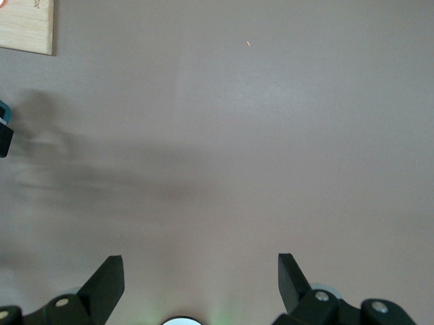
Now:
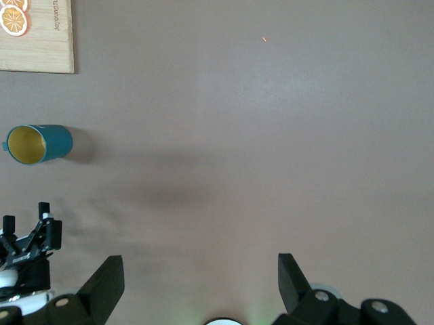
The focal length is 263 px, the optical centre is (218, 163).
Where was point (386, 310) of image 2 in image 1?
on the gripper
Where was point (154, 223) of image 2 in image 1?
[121, 216]
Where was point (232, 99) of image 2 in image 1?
[212, 99]
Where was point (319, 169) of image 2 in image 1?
[290, 177]
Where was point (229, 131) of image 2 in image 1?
[205, 130]
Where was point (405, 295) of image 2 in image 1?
hidden
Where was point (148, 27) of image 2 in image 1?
[133, 17]
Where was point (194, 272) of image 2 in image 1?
[158, 268]
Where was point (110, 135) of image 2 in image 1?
[84, 123]
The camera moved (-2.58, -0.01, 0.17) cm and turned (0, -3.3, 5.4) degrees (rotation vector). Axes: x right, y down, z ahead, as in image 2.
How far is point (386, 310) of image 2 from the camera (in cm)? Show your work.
Match in image 1: it moves with the camera, so can't triangulate
Estimated depth ≈ 9.2 cm
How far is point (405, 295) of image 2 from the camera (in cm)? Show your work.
Match in image 1: hidden, so can't triangulate
Estimated depth ≈ 65.6 cm
